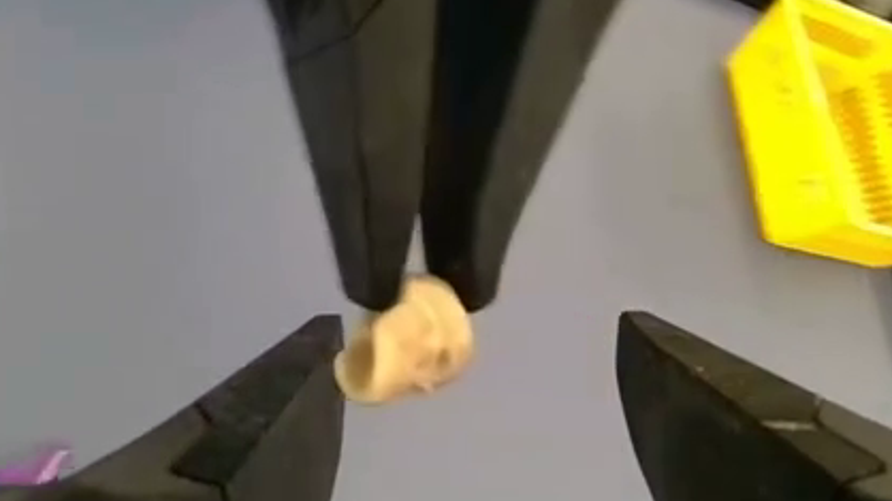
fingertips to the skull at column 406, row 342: 22 mm.
